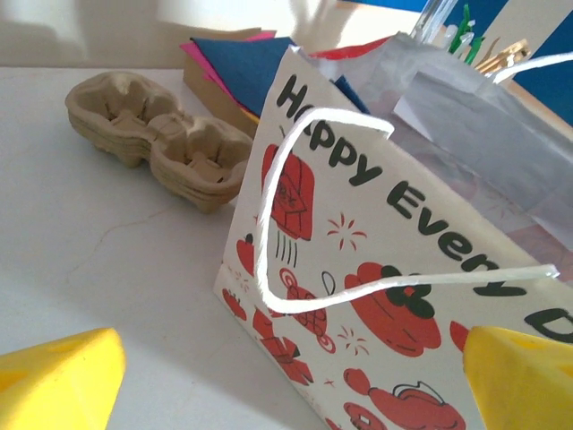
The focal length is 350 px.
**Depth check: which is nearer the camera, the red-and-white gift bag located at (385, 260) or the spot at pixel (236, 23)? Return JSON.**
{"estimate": "red-and-white gift bag located at (385, 260)"}

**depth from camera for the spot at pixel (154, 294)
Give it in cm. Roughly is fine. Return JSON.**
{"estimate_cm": 34}

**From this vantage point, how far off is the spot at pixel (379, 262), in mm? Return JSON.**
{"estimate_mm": 174}

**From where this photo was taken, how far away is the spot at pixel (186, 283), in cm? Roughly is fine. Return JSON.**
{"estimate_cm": 35}

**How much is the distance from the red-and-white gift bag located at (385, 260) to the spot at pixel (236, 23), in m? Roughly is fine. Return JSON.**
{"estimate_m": 0.57}

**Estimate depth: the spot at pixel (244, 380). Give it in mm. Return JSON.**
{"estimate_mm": 315}

